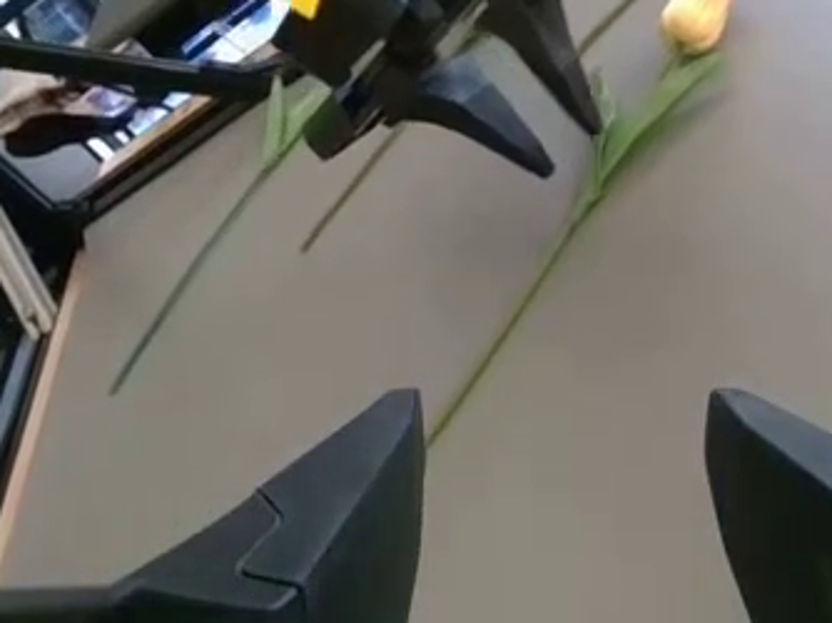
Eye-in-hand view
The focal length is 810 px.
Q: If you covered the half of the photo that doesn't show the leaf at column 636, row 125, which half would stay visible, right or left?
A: right
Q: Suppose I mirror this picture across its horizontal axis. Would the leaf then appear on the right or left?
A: right
